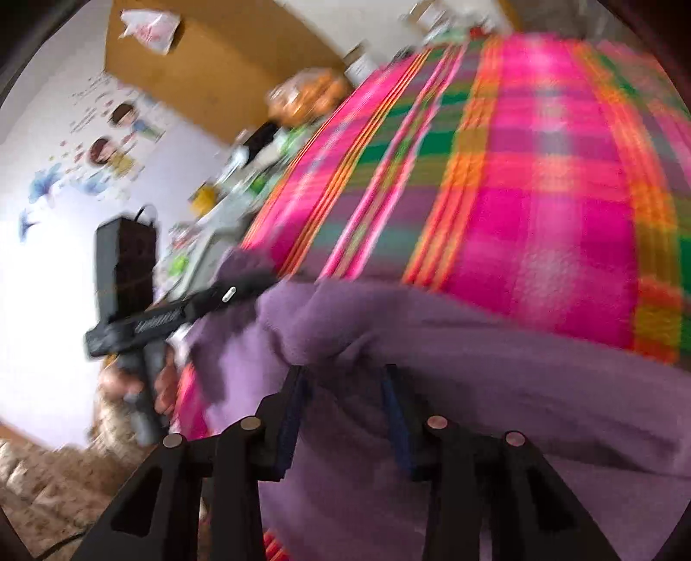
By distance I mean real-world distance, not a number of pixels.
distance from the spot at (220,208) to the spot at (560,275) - 149.6 cm.
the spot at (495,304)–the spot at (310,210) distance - 20.9 cm.
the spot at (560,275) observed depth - 9.0 cm.
